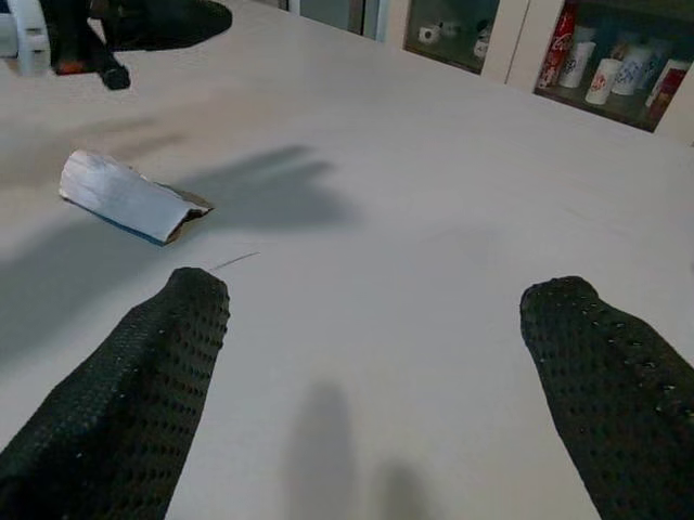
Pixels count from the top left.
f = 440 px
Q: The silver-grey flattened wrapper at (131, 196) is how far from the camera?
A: about 27.9 centimeters
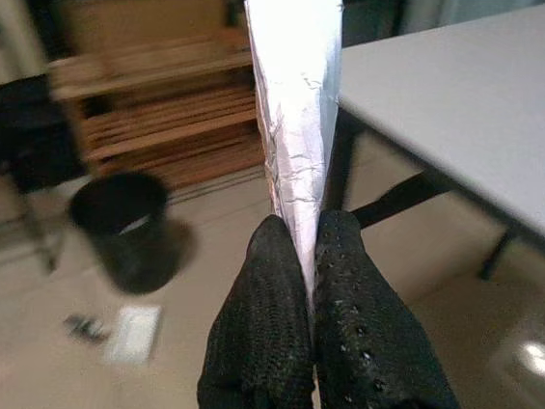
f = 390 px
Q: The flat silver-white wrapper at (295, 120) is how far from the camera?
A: about 8.7 centimeters
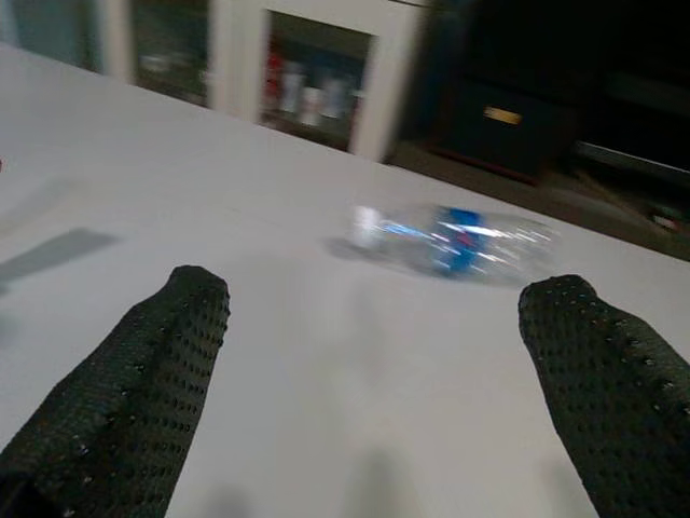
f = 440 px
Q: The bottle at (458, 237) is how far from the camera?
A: about 32.7 centimeters
